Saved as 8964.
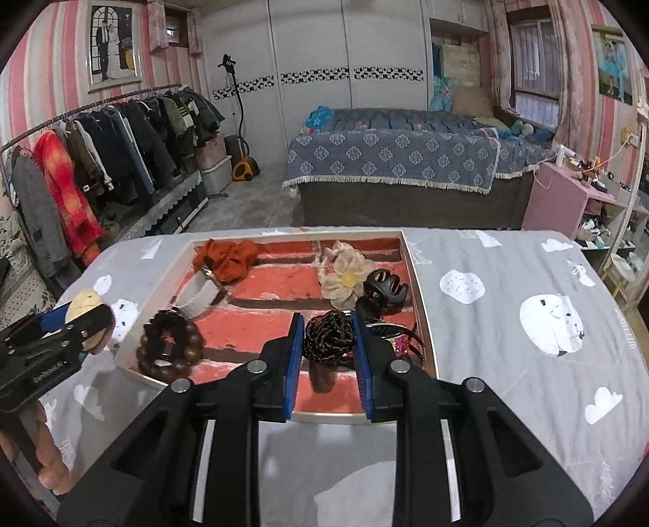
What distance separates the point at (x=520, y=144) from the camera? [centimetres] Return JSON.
{"result_cm": 114.6}

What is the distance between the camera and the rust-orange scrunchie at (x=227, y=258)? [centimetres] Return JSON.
{"result_cm": 32.9}

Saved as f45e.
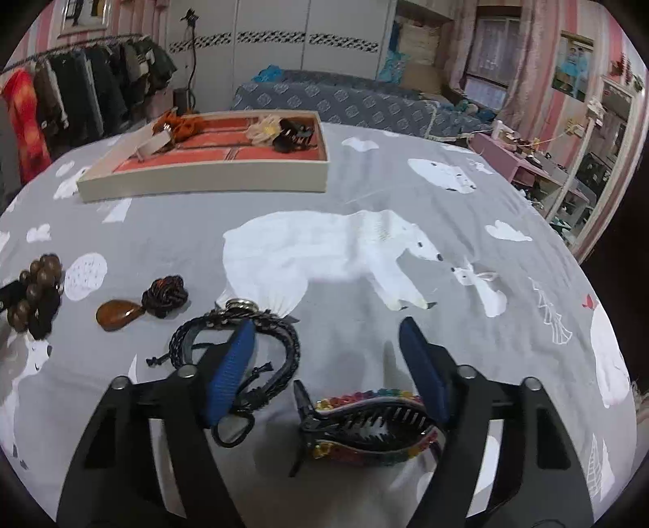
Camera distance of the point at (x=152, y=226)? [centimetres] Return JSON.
{"result_cm": 19.3}

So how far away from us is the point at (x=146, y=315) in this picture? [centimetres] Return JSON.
{"result_cm": 13.2}

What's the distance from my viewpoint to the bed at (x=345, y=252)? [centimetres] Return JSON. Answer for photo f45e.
{"result_cm": 19.1}

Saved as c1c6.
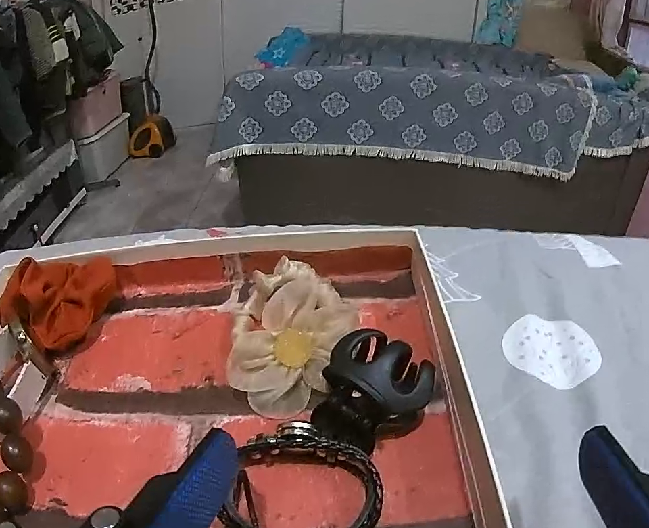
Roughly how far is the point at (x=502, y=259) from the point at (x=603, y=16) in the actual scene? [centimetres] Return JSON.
{"result_cm": 330.7}

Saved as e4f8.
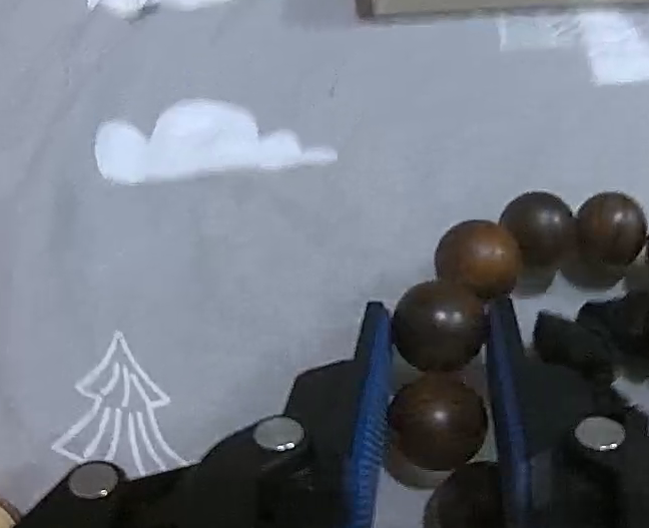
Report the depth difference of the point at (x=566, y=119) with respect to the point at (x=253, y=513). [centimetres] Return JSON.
{"result_cm": 11.6}

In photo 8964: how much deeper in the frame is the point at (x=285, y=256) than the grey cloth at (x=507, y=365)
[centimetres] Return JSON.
{"result_cm": 18.3}

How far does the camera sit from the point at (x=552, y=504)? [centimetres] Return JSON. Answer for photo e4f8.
{"result_cm": 6.8}

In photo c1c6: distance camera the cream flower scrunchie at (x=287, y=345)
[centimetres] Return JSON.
{"result_cm": 20.0}

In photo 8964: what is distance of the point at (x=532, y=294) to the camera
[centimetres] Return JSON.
{"result_cm": 23.6}

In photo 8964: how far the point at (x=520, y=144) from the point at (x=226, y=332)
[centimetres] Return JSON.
{"result_cm": 184.9}

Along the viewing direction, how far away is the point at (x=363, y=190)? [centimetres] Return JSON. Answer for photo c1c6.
{"result_cm": 143.8}

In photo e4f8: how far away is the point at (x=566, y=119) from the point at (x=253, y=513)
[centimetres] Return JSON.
{"result_cm": 16.4}

